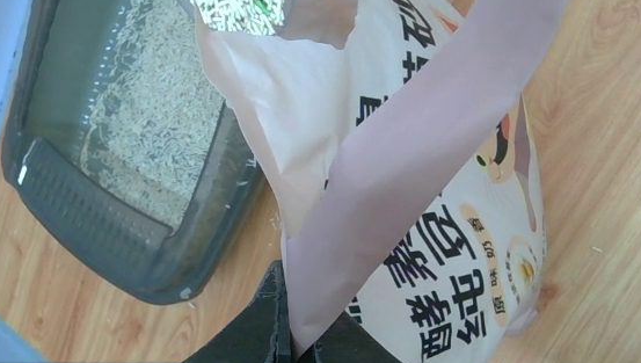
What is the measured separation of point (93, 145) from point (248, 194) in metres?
0.237

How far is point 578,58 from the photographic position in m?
0.351

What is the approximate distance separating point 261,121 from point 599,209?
11.76 inches

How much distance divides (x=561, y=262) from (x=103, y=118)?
1.448 ft

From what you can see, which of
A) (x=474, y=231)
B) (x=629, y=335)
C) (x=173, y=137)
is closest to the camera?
(x=474, y=231)

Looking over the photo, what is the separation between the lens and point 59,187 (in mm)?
445

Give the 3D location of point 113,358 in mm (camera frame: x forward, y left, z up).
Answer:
(517, 223, -190)

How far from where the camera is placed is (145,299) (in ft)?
1.335

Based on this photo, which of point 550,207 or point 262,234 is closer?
point 550,207

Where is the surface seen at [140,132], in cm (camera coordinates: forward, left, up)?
(49.2, 17.8, 4.8)

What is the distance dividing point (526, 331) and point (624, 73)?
0.614ft

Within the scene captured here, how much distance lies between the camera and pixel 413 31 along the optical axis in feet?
0.680

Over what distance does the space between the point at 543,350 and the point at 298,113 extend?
0.309 metres

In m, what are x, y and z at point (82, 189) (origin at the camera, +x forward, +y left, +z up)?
(0.437, 0.211, -0.007)

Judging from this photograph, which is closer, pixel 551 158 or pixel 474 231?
pixel 474 231

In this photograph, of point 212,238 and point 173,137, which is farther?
point 173,137

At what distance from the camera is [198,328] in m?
0.473

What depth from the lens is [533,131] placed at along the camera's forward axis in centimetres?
36.2

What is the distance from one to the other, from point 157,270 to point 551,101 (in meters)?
0.318

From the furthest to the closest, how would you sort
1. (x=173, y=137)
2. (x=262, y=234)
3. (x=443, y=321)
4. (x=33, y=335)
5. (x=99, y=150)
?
(x=33, y=335) → (x=99, y=150) → (x=173, y=137) → (x=262, y=234) → (x=443, y=321)

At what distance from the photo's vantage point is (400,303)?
17.2cm

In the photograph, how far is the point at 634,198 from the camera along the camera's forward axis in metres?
0.337

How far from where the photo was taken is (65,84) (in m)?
0.489
